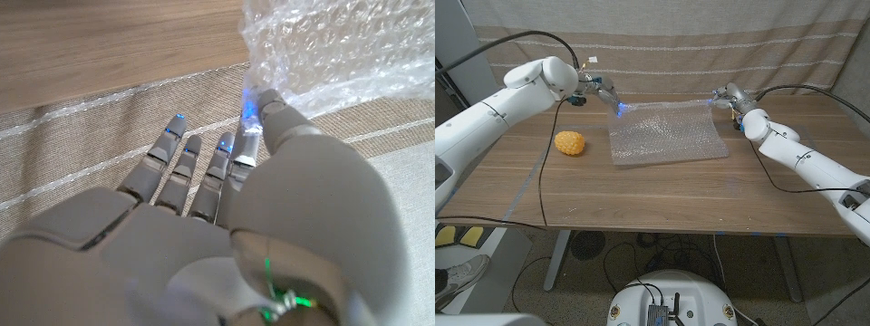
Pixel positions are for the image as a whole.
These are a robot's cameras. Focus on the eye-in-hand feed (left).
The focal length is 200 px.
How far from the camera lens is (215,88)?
433 millimetres

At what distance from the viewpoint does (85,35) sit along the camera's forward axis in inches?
8.60

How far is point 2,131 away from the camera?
349mm

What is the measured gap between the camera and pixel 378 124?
52.8 cm

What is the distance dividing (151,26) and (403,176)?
27.14 inches

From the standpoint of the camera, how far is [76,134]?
1.243 feet

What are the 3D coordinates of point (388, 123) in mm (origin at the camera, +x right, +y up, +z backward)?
(446, 94, -535)

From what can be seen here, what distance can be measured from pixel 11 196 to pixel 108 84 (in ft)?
0.851

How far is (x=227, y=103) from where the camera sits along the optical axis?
1.447 ft

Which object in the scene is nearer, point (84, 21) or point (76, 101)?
point (84, 21)

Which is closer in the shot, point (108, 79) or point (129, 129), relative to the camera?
point (108, 79)

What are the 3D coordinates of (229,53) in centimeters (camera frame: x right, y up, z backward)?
(2.2, 18.2, -37.0)

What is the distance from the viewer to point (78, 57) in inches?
9.88

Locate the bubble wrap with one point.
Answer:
[347,45]

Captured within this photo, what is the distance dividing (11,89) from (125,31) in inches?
7.46

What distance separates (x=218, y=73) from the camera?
43.2 cm

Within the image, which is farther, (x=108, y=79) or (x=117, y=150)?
(x=117, y=150)

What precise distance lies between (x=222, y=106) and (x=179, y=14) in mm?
220
